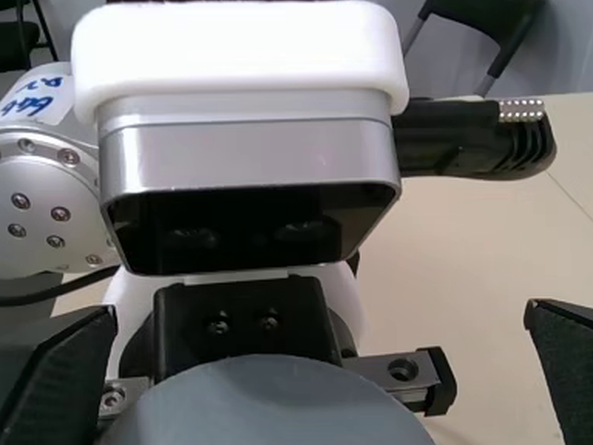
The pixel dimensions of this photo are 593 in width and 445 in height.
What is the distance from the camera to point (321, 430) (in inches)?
3.16

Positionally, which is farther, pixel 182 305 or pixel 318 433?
pixel 182 305

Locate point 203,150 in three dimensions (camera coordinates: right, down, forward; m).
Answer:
(-0.013, -0.010, 0.084)

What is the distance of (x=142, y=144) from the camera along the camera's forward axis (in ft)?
0.273

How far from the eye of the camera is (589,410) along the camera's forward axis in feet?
0.272

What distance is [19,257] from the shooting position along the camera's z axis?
202 mm

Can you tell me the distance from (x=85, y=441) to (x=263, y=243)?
1.64 inches

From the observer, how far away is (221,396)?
85 millimetres

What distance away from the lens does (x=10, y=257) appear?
0.202 metres

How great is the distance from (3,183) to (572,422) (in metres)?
0.165

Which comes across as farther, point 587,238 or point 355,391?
point 587,238

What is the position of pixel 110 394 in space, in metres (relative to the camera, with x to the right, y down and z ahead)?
(-0.034, 0.031, 0.109)

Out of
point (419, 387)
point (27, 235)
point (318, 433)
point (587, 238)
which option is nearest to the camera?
point (318, 433)

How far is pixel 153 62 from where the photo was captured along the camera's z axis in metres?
0.083

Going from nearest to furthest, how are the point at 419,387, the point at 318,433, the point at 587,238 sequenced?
the point at 318,433 → the point at 419,387 → the point at 587,238

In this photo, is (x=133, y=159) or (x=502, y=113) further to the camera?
(x=502, y=113)

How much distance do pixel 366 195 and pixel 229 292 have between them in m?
0.041

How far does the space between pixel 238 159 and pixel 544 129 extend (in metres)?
0.065

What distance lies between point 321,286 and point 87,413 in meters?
0.058

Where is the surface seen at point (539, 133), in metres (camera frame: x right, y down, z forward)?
(0.046, -0.017, 0.119)

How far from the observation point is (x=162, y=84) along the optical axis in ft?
0.274

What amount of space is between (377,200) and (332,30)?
0.025 m

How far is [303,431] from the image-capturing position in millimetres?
80
